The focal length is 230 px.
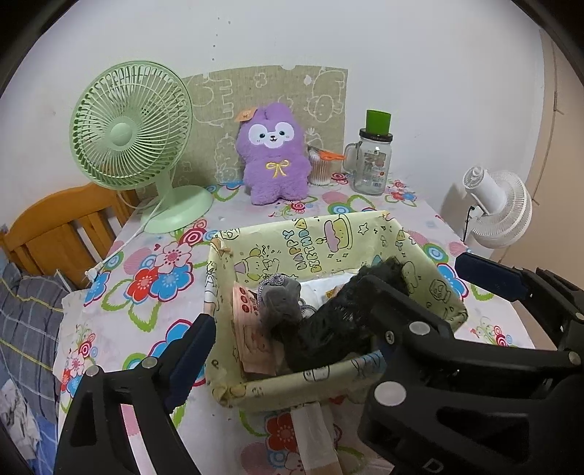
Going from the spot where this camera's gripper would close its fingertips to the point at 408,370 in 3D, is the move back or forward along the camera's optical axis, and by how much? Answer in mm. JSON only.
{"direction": "back", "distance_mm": 78}

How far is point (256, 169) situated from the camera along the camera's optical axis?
0.404m

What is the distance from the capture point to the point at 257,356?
176 millimetres

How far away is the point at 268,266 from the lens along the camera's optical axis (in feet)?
0.801

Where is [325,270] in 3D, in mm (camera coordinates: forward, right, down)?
(266, 37, 18)

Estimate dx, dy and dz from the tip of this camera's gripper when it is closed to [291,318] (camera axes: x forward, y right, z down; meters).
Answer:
(0.050, -0.002, 0.017)

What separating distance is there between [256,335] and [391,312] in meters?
0.137

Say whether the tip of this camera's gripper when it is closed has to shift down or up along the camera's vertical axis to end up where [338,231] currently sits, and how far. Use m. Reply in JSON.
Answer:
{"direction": "up", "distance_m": 0.061}

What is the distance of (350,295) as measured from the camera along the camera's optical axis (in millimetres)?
164

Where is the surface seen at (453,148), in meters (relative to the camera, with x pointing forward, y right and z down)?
(0.548, 0.530, -0.357)

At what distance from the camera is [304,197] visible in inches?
17.65

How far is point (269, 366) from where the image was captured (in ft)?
0.590

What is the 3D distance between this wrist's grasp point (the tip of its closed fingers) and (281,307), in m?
0.049

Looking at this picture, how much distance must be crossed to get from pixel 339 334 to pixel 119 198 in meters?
0.595

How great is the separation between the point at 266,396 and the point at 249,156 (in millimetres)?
412

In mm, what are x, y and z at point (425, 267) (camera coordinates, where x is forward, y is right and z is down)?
(181, 120, 11)

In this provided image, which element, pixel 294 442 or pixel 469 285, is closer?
pixel 294 442

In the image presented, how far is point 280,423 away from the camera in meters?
0.165

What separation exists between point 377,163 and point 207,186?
1.321 ft

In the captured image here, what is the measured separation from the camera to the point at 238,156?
494mm

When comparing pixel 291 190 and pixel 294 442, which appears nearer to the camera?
pixel 294 442

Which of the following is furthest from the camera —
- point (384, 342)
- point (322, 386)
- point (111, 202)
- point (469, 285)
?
point (111, 202)

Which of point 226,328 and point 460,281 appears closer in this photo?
point 226,328

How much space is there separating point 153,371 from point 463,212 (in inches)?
41.84

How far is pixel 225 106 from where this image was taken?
15.94 inches

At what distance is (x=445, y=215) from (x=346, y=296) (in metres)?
0.827

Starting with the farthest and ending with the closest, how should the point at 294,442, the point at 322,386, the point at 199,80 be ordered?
the point at 199,80 > the point at 294,442 > the point at 322,386
